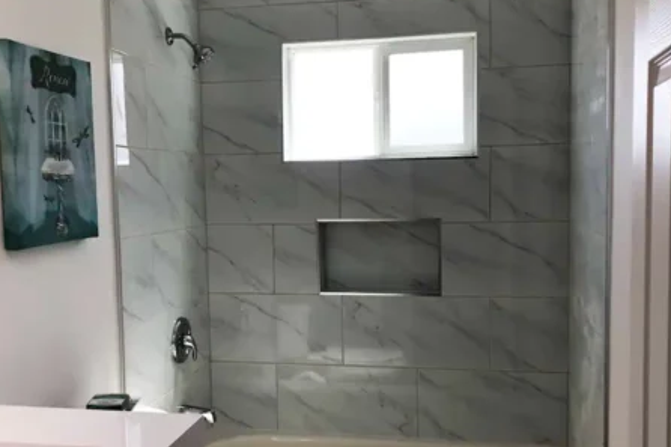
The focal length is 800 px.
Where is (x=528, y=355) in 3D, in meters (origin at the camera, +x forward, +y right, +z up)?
(3.17, 0.76, -0.52)

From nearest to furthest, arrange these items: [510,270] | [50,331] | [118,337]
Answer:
[50,331]
[118,337]
[510,270]

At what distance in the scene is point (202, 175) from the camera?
337 centimetres

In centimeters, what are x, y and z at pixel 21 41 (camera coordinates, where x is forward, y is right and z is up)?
(205, -81, 47)

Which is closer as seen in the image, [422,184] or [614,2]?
[614,2]

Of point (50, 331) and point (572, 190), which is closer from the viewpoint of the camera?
point (50, 331)

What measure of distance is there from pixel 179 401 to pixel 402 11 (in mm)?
1773

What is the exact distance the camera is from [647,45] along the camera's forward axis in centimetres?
119

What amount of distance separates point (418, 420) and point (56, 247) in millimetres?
1733

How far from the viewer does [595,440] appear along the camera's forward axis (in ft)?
8.27

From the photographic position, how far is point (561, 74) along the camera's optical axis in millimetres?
3084

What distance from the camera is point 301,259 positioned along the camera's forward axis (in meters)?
3.34

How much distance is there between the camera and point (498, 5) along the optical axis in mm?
3106

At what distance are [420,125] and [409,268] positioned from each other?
0.60 m

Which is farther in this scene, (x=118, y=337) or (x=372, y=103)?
(x=372, y=103)

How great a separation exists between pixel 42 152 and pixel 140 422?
94cm

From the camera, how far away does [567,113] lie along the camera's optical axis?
3.09 m

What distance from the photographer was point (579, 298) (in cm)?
286

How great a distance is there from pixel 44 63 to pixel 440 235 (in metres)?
1.71

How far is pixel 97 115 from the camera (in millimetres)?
2505

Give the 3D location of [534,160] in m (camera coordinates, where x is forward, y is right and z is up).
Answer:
(3.12, 0.77, 0.24)

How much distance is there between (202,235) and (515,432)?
152 cm

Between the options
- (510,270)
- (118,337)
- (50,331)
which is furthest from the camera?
(510,270)
